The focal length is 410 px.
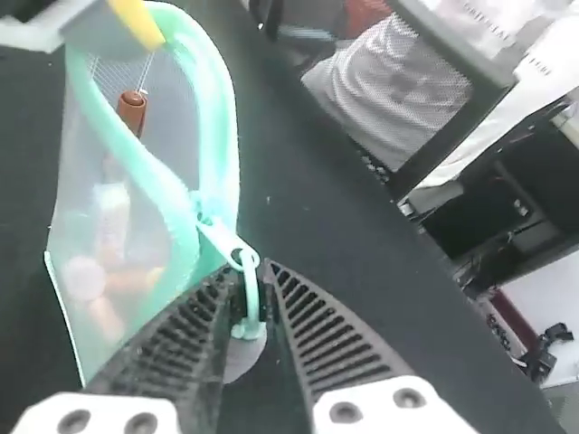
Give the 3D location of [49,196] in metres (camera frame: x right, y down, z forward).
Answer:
(-0.180, -0.011, 0.317)

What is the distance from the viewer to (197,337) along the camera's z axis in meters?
0.096

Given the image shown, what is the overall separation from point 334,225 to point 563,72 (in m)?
0.531

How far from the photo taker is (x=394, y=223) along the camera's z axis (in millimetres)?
504

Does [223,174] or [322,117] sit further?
[322,117]

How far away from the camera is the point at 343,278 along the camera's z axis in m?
0.414

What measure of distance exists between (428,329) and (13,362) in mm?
367

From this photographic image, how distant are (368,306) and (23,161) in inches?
12.96

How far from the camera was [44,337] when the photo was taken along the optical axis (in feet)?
0.871

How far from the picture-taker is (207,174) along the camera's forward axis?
0.165m

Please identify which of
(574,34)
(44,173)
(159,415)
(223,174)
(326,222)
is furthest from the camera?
(574,34)

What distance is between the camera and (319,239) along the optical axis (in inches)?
16.89

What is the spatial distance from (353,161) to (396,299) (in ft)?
0.622

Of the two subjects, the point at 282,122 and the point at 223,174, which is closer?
the point at 223,174

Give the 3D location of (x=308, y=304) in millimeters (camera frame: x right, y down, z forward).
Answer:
(6, 25, 112)

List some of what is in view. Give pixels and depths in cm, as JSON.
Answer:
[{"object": "zipper", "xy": [213, 136], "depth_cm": 16.7}]

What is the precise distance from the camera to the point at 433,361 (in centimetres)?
41.3

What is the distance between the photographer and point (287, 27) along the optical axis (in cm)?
73.4
